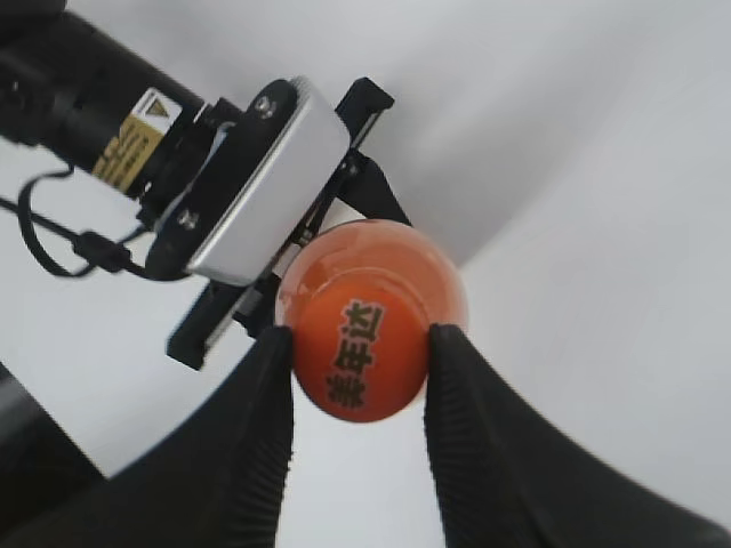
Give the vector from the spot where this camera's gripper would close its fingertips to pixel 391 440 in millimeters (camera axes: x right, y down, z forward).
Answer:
(16, 94, 237)

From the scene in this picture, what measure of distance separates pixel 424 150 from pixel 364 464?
0.666 feet

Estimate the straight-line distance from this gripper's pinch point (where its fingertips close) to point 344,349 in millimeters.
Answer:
13

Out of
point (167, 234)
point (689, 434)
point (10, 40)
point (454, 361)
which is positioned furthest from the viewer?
point (689, 434)

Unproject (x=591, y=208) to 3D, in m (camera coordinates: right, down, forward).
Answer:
(0.137, -0.028, 0.346)

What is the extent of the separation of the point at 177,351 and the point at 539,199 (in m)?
0.227

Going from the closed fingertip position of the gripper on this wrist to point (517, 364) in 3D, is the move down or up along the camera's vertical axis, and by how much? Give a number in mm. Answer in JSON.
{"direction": "down", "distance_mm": 45}

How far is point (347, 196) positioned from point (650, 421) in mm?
239

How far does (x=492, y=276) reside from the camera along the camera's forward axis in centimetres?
35.1

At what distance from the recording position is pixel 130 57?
235 millimetres

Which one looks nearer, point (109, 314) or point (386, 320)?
point (386, 320)

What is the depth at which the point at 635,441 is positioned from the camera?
349 millimetres

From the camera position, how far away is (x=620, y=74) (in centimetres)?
34.2

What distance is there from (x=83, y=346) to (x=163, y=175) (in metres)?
0.194

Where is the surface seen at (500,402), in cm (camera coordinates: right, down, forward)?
(2.0, 2.3, 8.7)

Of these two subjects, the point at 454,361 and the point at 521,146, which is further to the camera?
the point at 521,146

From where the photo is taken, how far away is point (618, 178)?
34.4 cm

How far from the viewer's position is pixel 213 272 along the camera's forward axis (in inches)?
7.14

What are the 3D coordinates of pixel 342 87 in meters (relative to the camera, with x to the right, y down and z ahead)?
(-0.016, -0.105, 0.355)

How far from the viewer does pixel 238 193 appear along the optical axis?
0.179m

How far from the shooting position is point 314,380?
0.112m

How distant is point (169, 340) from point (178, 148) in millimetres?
97

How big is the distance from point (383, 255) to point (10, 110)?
0.162m

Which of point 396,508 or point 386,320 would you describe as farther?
point 396,508

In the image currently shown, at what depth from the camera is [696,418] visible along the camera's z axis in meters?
0.346

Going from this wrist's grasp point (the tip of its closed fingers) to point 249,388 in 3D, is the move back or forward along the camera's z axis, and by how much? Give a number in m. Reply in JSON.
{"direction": "back", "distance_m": 0.030}

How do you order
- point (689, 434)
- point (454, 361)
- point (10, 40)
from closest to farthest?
1. point (454, 361)
2. point (10, 40)
3. point (689, 434)
